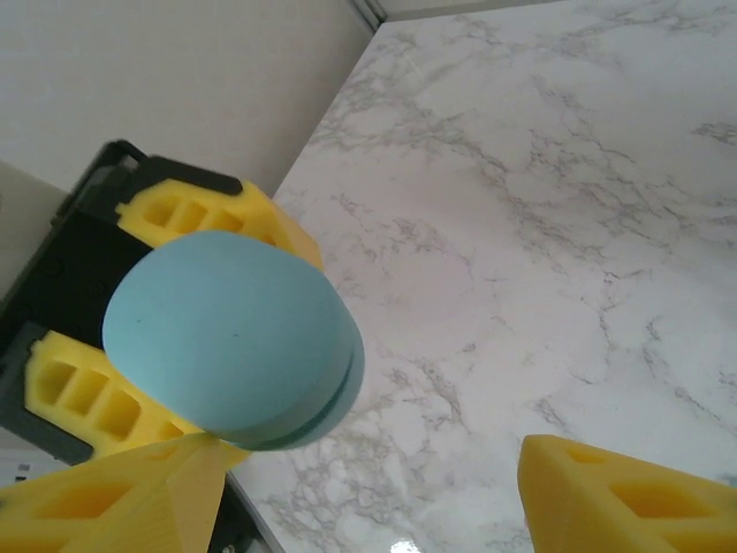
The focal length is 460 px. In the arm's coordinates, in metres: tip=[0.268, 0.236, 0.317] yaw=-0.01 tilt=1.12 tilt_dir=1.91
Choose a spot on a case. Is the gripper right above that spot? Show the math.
Case: at (223, 334)
Spot straight below the gripper: (630, 530)
Offset right in the image ≈ -0.015 m
Offset up in the image ≈ 0.019 m
Image right, in the arm's axes = (cos(yaw), sin(yaw)) = (cos(-0.01), sin(-0.01)) = (1.000, -0.010)
Image up, in the arm's axes = (-sin(yaw), cos(yaw)) = (0.010, 1.000)
Move = offset right × image right + offset up × image up = -0.015 × (1.000, -0.010) + 0.019 × (0.010, 1.000) = (-0.015, 0.019) m
New position = tip + move = (0.268, 0.236) + (-0.015, 0.019) = (0.253, 0.255) m
Distance to move = √((-0.015)² + 0.019²) = 0.024 m
Lined up (within 0.02 m)? 0.024 ≥ 0.02, so no
